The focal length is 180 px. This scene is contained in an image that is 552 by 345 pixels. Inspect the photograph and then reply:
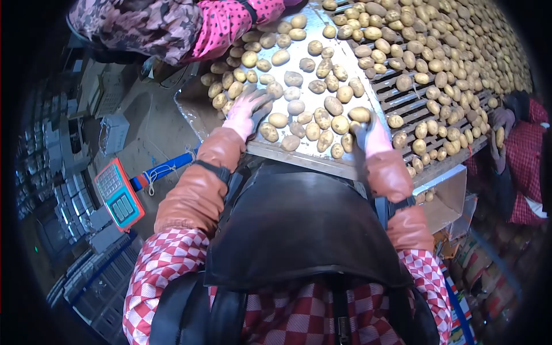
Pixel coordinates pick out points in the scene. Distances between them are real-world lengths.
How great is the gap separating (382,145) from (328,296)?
0.341m

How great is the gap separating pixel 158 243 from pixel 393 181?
41.9cm

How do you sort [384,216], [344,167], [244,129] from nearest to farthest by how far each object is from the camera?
[384,216] → [244,129] → [344,167]

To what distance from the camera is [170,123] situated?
1.357 metres

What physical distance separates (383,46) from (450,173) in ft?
1.563

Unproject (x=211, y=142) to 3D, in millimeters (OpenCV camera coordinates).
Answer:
(-169, -66, 361)

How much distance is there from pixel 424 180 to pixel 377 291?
49.3 cm

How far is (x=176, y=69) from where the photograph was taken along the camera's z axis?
3.887ft

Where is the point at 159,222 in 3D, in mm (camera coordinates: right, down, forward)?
(-226, 87, 241)

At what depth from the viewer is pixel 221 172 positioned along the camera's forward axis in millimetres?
373

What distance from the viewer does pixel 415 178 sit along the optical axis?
0.457 meters

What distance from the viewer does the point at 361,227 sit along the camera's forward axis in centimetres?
20.2

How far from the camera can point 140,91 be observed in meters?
1.327

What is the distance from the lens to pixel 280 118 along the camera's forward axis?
0.468 m

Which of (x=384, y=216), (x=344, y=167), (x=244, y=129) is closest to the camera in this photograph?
(x=384, y=216)

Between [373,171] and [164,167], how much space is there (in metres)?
0.849

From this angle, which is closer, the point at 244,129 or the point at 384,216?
the point at 384,216

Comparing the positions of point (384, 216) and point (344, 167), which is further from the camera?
point (344, 167)

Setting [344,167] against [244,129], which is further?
[344,167]

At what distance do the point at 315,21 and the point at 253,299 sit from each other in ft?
2.068

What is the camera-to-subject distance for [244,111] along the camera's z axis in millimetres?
403

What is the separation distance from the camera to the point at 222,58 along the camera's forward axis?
0.438 meters

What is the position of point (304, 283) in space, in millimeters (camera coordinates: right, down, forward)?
(14, 90, 124)
